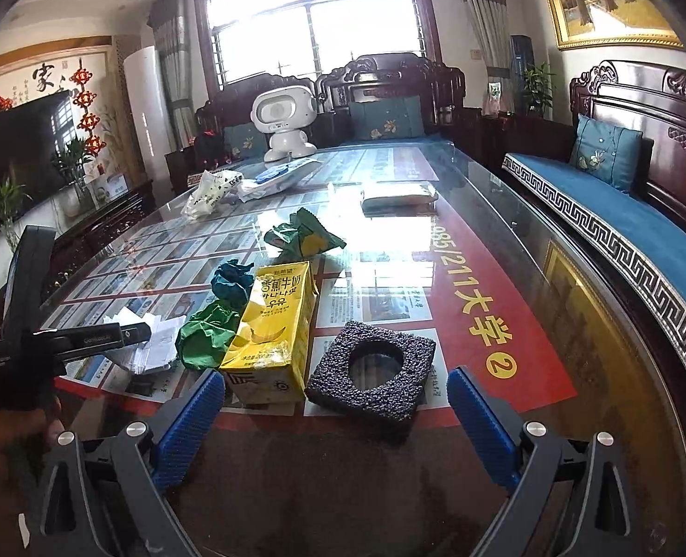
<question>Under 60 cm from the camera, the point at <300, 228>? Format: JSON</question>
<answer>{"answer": true}</answer>
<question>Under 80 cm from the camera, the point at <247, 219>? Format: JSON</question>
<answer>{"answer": true}</answer>
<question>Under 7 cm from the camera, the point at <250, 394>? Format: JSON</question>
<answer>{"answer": false}</answer>
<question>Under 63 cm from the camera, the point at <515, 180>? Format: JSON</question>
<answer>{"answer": false}</answer>
